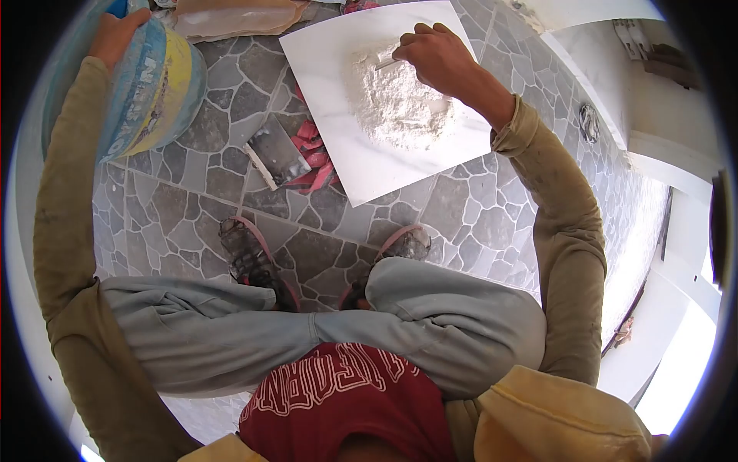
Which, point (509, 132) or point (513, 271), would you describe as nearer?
point (509, 132)

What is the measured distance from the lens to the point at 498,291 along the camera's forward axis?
22.8 centimetres

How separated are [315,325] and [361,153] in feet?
1.107

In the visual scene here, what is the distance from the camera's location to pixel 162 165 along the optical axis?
1.315 feet

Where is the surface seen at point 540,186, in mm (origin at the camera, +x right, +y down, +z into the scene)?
(217, -57, 234)

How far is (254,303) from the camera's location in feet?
1.223

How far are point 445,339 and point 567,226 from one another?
0.667ft

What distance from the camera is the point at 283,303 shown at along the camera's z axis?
48.3 centimetres

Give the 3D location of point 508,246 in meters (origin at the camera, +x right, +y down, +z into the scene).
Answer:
(0.435, 0.045, 0.636)

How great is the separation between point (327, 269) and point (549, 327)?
0.482m

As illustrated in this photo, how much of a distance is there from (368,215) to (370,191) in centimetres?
6.5

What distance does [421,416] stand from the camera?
0.153 m

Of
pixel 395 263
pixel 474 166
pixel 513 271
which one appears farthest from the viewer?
pixel 513 271

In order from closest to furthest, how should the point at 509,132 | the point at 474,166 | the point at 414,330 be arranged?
the point at 509,132 < the point at 414,330 < the point at 474,166

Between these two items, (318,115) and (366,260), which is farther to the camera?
(366,260)

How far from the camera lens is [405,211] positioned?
1.783 ft

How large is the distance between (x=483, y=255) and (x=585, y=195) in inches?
18.08

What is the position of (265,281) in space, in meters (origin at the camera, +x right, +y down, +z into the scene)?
(-0.209, 0.102, 0.454)

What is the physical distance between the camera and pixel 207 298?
26.7 cm

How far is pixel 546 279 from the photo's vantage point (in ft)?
0.723

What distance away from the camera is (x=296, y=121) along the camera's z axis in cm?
43.5

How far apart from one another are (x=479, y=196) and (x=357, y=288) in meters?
0.380
